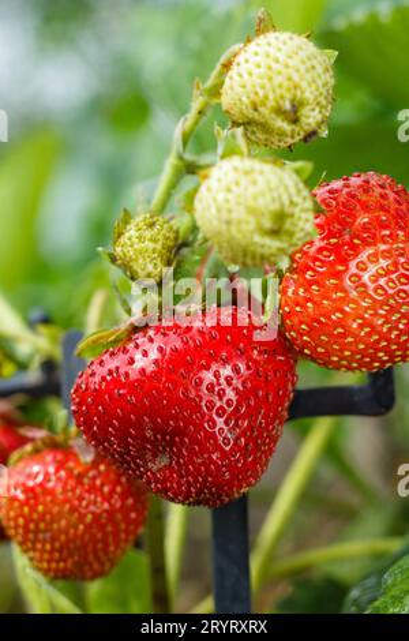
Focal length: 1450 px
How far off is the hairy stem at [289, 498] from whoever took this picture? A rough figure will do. Estimated at 14 in.
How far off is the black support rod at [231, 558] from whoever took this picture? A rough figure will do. It's roughly 11 in from the lens.
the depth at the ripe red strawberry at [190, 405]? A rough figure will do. About 9 in.
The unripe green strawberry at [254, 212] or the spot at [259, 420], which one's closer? Going with the unripe green strawberry at [254, 212].
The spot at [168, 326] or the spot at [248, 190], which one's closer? That's the spot at [248, 190].
